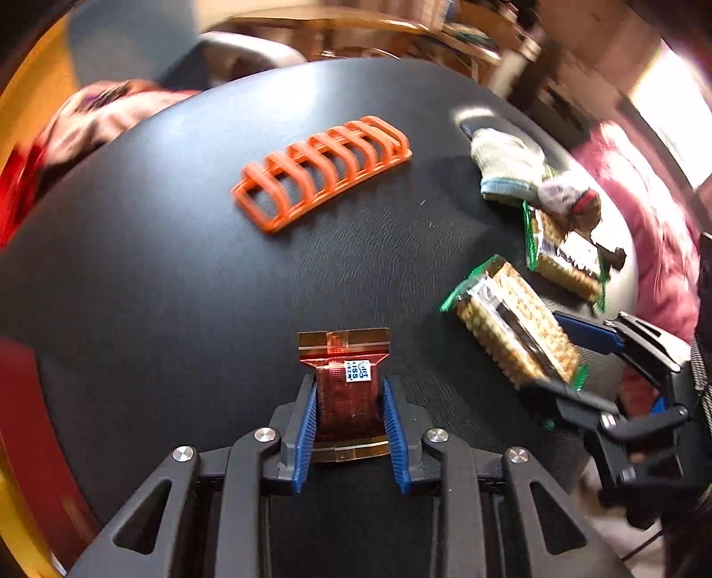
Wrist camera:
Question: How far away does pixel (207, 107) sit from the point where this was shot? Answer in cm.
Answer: 21.1 cm.

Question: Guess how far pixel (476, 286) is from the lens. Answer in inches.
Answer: 5.7 in.

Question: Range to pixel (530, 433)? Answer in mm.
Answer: 136 mm.

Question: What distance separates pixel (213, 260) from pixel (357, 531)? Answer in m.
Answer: 0.174 m.

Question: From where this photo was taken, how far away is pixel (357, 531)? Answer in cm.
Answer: 10.8 cm.

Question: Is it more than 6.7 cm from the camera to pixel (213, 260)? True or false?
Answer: True.

